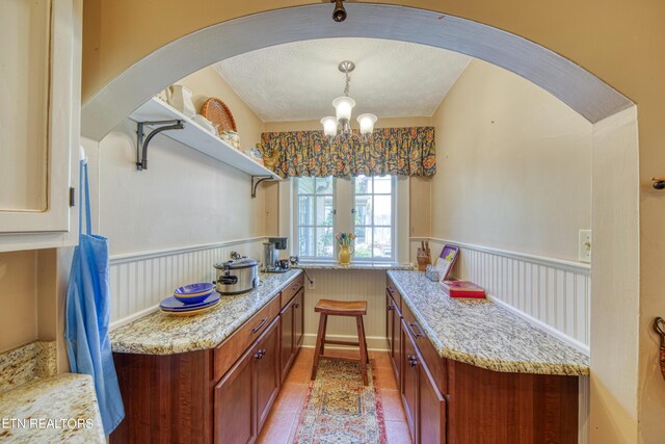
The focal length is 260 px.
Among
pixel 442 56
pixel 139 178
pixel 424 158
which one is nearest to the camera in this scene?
pixel 139 178

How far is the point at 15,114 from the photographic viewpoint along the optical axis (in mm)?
566

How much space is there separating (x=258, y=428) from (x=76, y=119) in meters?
1.69

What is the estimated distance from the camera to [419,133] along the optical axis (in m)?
2.75

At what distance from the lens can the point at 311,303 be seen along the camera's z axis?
2852 mm

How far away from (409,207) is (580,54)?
2126mm

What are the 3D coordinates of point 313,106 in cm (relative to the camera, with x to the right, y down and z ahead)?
(-20, -119, 262)

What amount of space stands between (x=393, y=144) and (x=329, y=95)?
851mm

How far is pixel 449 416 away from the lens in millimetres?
986

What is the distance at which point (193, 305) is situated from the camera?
1297 millimetres

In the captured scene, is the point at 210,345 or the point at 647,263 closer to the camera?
the point at 647,263

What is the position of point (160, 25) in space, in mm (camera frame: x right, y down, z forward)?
(-542, -619, 805)

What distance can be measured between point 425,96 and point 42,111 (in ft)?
8.36

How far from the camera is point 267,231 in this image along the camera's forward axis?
3.03m

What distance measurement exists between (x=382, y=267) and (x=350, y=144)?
1.38 m

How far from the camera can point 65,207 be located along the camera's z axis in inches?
25.4

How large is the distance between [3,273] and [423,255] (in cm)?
268

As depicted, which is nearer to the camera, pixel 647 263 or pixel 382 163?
pixel 647 263

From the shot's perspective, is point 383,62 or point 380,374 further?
point 380,374

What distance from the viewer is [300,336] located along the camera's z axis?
2.68 m

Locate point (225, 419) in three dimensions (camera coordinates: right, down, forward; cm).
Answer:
(-46, 86, 111)

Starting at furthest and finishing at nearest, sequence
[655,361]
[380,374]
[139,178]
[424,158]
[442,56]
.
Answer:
[424,158] → [380,374] → [442,56] → [139,178] → [655,361]

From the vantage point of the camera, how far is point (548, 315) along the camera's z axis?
3.79 ft
